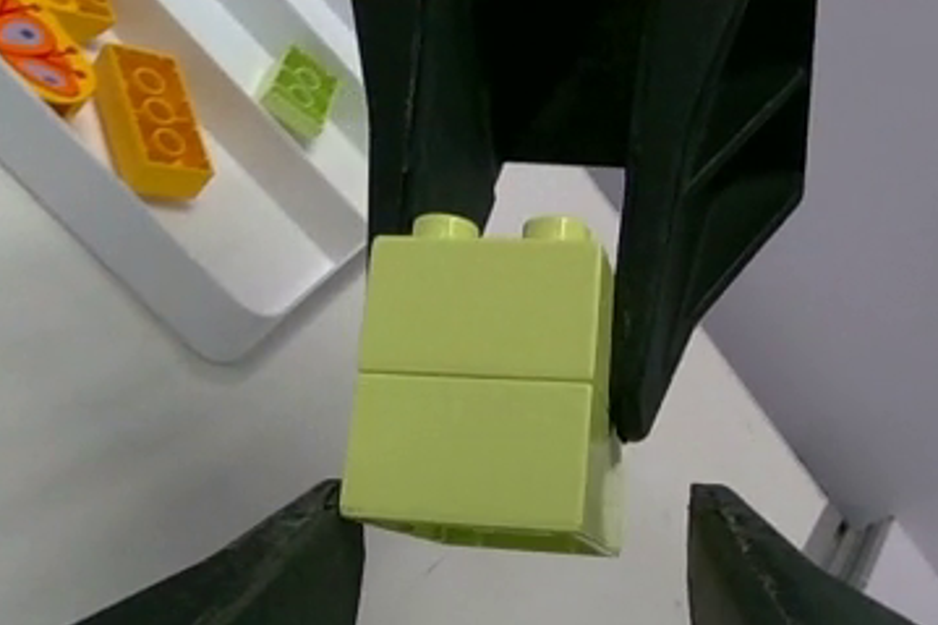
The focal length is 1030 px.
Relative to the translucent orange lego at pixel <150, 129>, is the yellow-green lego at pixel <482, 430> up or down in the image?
Down
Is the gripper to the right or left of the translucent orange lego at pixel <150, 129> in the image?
Right
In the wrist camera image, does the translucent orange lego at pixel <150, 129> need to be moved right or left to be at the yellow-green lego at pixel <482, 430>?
Right
